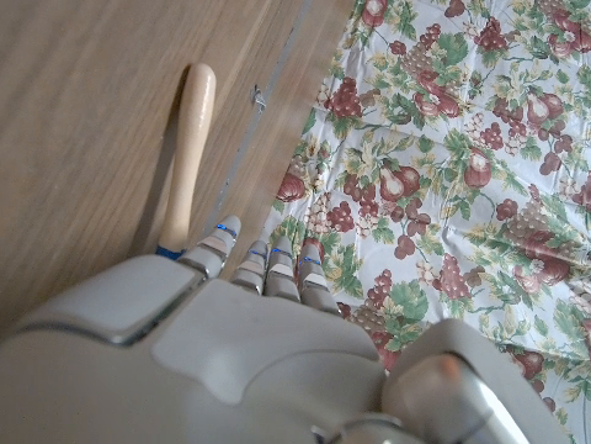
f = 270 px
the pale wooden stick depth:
17 centimetres
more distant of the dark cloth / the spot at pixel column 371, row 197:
no dark cloth visible
